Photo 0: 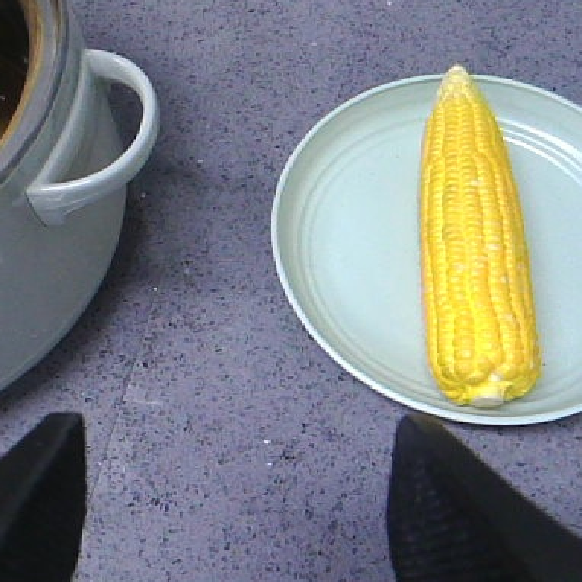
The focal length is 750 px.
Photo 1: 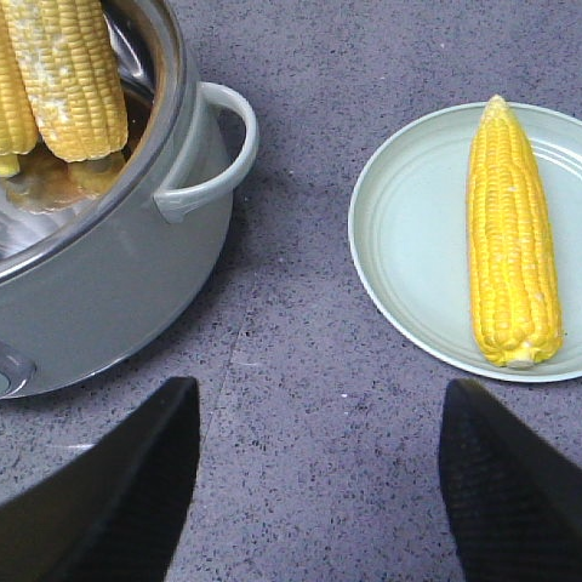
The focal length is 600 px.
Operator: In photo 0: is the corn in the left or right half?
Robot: Right.
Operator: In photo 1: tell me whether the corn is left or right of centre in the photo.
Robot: Right.
